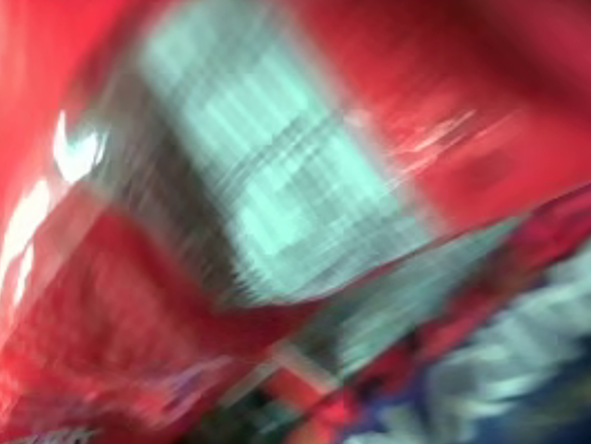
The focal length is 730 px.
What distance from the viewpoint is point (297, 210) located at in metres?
0.089

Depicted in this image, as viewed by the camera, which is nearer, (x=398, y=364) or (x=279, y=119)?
(x=279, y=119)

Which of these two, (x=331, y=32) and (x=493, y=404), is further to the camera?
(x=493, y=404)

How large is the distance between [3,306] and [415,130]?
0.055 m

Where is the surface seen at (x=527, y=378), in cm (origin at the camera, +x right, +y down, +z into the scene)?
(3.2, 2.2, 10.6)

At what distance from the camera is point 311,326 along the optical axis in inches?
4.40

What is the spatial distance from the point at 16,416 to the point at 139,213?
3.3cm

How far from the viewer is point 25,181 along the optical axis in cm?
8.6

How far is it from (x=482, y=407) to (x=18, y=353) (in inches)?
2.59

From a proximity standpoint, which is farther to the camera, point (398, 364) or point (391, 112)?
point (398, 364)

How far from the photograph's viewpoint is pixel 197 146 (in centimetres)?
8.7

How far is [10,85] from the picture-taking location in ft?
0.290

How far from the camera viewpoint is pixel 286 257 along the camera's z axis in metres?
0.091

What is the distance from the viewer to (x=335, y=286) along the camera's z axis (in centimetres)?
9.3

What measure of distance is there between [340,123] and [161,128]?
0.82 inches

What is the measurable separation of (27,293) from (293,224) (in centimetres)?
3.4

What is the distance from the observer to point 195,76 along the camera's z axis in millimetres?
84

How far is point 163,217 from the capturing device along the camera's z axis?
0.089 metres

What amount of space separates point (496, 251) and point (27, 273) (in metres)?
0.063

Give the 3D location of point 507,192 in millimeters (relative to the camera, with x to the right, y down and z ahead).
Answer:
(24, -3, 88)

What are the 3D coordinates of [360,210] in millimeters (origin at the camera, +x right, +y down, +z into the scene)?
(7, -1, 88)
